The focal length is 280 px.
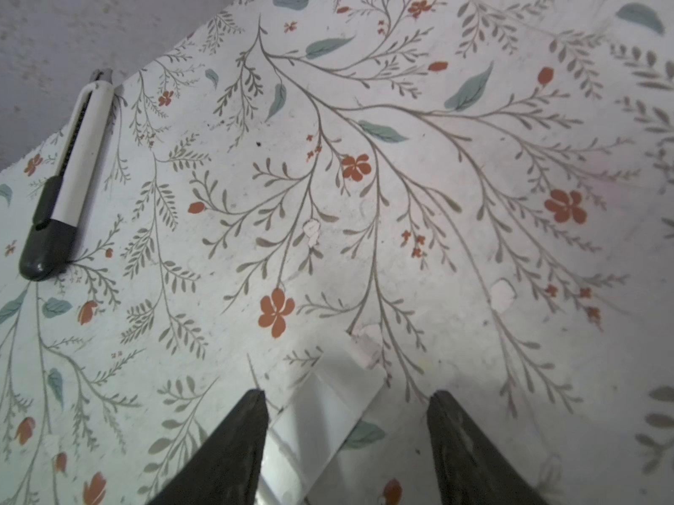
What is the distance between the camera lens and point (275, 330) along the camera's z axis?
127mm

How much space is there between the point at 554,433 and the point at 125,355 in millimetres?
184

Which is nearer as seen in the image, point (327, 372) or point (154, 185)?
point (327, 372)

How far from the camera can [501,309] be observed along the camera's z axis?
10.3 cm

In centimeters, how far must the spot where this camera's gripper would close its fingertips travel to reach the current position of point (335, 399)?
1.7

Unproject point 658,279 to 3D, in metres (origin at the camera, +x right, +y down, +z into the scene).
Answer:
(0.109, 0.009, 0.092)

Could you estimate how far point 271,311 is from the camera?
130mm

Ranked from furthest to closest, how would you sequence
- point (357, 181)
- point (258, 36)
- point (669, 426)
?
point (258, 36)
point (357, 181)
point (669, 426)

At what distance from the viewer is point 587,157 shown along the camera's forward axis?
11.0 centimetres

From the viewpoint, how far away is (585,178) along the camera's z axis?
0.355ft

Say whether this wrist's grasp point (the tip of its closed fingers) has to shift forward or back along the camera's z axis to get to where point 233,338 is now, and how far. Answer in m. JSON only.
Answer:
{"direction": "forward", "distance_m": 0.036}

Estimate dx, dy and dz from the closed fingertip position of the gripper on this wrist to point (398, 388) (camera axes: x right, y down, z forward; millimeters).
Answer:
(20, -1, 10)

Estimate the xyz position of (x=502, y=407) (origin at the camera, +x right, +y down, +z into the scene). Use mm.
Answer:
(56, 49, 94)

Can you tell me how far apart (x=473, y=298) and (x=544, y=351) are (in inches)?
1.07

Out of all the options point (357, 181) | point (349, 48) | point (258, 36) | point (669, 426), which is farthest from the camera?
point (258, 36)

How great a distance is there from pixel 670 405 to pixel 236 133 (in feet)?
0.713

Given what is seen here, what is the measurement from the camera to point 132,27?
0.890ft

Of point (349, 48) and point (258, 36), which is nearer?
point (349, 48)

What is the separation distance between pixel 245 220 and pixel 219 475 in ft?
0.356

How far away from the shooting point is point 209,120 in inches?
7.33

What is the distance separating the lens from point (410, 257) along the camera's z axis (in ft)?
0.391

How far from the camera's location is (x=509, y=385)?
0.313ft

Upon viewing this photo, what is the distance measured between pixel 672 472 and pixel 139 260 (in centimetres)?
23.0

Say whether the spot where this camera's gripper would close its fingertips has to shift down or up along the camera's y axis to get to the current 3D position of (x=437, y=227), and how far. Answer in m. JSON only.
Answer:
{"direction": "up", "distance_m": 0.058}

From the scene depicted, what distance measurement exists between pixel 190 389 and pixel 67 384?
7.6 centimetres

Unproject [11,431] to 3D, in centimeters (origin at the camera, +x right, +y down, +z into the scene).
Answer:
(-16.5, 8.5, 15.2)

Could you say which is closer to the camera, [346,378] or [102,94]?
[346,378]
